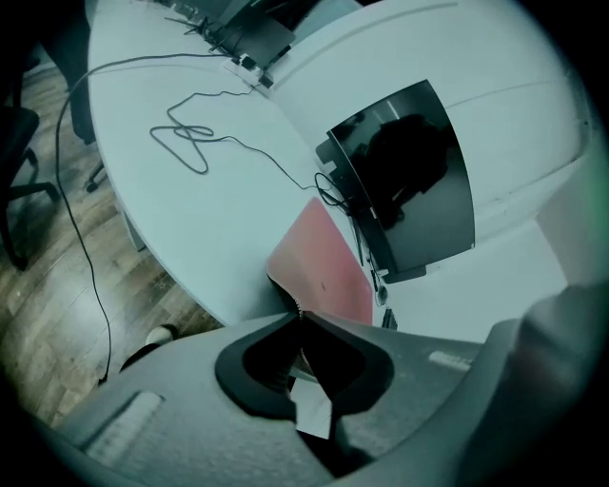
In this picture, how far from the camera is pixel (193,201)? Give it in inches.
5.5 in
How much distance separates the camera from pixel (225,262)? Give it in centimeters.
15.1 cm
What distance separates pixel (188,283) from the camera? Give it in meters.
0.113 m
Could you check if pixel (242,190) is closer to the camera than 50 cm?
Yep
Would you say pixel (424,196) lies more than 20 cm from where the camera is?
Yep
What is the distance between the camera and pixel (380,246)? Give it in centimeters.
64.5 cm
